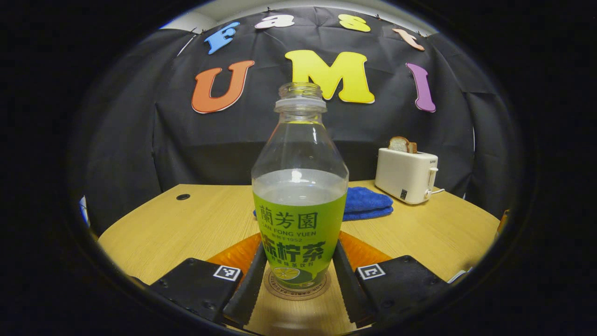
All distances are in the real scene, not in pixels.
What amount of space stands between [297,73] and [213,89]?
1.077ft

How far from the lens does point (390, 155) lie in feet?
1.29

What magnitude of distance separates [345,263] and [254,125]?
478 mm

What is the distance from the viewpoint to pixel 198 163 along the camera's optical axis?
0.49 metres

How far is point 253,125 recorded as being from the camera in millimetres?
453

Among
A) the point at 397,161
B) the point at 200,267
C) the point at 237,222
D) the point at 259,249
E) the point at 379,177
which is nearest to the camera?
the point at 200,267

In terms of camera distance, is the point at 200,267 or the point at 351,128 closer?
the point at 200,267

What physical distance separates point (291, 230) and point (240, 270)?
4.5cm

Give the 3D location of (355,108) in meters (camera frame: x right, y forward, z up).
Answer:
(0.201, 0.452, 0.251)

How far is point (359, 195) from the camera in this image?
1.102ft

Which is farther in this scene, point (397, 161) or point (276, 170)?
point (397, 161)

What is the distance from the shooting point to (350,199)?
0.32 m

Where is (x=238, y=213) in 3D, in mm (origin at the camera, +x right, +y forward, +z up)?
(-142, 321, -112)

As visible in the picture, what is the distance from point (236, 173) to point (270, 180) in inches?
18.44

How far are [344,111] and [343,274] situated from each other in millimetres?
505

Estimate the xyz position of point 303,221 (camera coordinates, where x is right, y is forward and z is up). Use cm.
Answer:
(0.3, 7.6, -3.1)

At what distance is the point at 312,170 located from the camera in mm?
78

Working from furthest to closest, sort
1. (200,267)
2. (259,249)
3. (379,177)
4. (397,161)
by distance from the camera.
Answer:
(379,177)
(397,161)
(259,249)
(200,267)

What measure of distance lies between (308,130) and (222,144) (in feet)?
1.56

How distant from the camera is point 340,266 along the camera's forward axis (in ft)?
0.27

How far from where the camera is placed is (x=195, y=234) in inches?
8.60

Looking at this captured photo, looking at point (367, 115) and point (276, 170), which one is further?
point (367, 115)

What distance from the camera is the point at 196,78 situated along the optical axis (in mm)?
399
